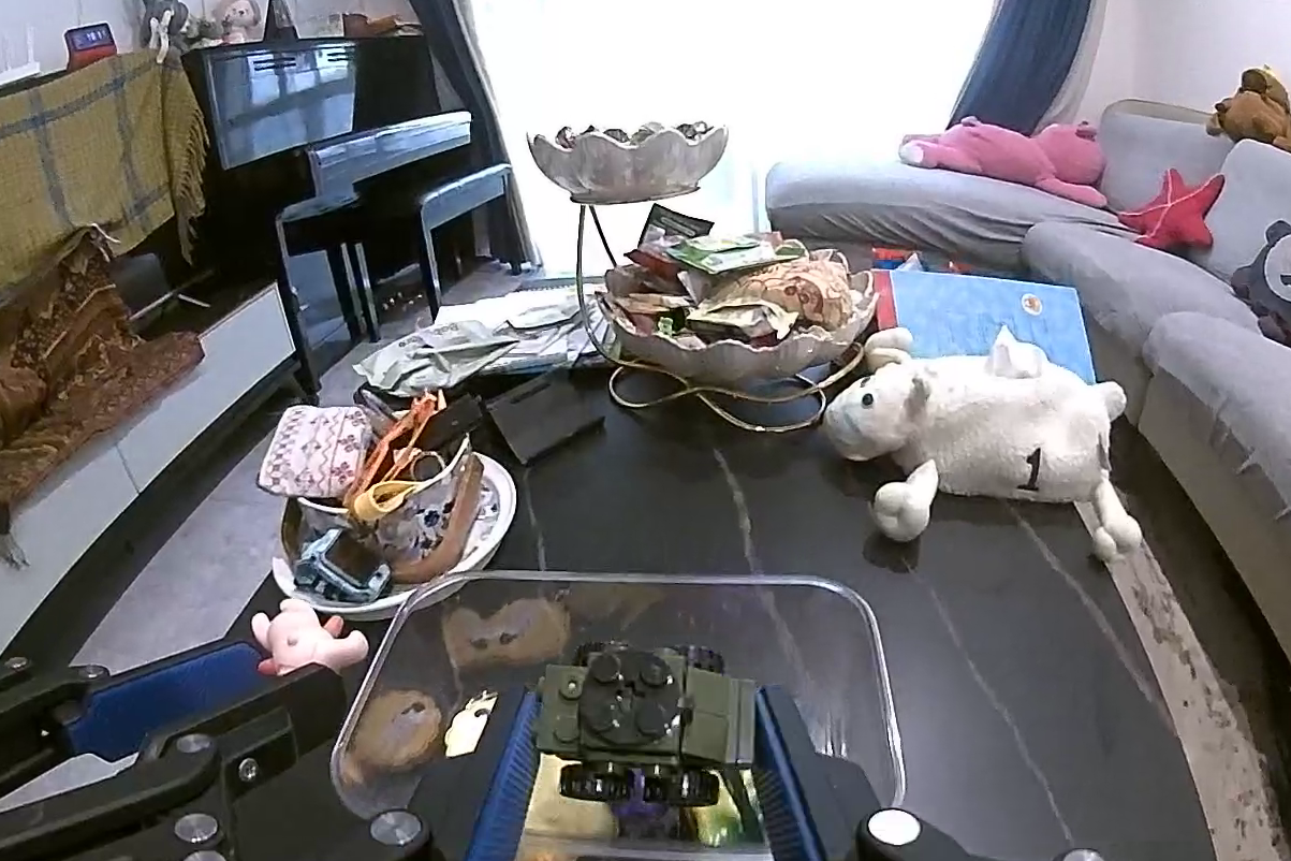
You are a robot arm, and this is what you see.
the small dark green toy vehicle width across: 37 millimeters.
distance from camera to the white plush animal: 478 millimeters.
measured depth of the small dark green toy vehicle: 99 millimeters.
